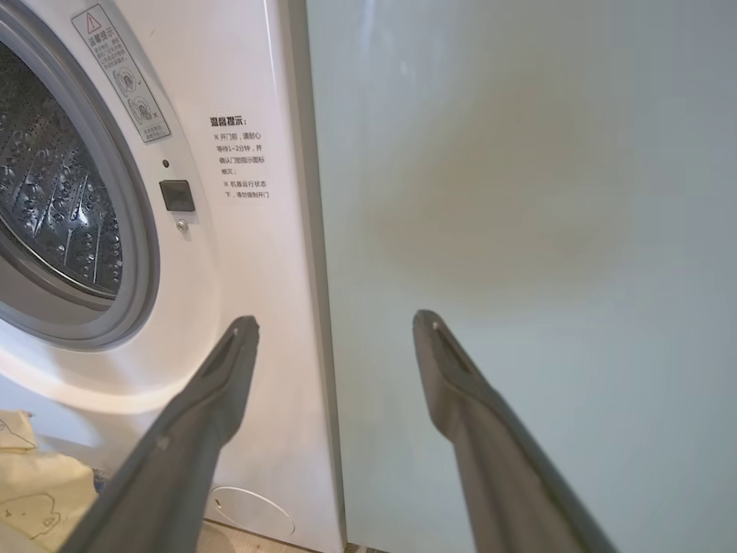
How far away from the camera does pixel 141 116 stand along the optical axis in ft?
0.74

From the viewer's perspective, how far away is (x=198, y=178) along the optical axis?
24.0 cm

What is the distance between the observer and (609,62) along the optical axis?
16.5 centimetres

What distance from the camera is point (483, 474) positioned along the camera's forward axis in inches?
2.71

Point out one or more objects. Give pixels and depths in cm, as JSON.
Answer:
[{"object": "round cap", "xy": [249, 508], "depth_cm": 43.3}, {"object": "pale green cabinet panel", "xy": [540, 230], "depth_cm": 20.6}]

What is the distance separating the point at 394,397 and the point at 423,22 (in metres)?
0.24

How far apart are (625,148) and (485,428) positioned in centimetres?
16.9

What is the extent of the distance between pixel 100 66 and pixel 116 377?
1.021 feet

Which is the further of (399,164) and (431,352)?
(399,164)

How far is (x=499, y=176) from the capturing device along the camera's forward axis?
0.643 feet

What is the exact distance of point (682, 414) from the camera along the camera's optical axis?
0.25 metres

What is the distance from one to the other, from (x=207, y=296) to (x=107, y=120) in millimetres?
140

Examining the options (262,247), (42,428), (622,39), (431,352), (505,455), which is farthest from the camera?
(42,428)

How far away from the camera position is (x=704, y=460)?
27.2 cm

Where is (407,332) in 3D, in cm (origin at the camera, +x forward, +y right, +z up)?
(25.6, 2.5, -3.7)

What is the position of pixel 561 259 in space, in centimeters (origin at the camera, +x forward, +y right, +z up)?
(21.3, 10.4, 0.9)

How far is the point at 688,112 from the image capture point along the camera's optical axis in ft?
0.56

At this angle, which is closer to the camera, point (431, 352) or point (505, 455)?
point (505, 455)
